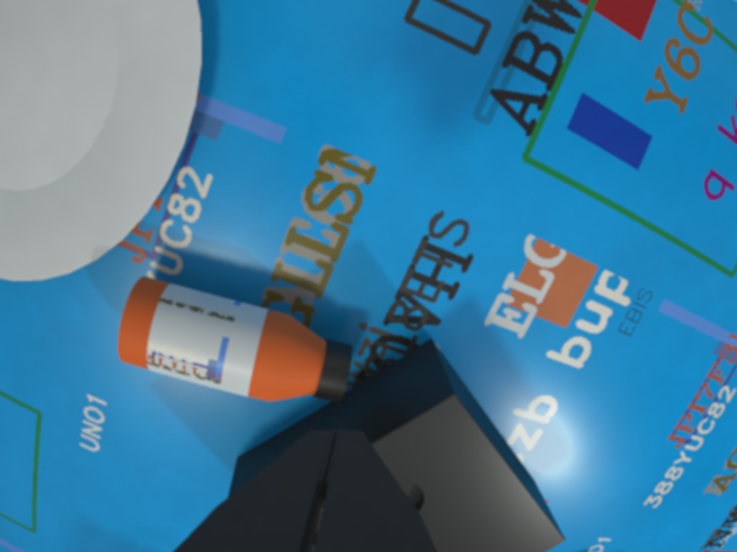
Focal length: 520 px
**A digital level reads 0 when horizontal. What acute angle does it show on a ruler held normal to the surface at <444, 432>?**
approx. 90°

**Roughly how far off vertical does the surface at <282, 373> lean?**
approx. 66°

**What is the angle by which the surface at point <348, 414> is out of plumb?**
approx. 0°

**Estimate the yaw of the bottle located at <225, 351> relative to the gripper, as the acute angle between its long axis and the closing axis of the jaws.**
approx. 18°

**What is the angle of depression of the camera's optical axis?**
approx. 72°

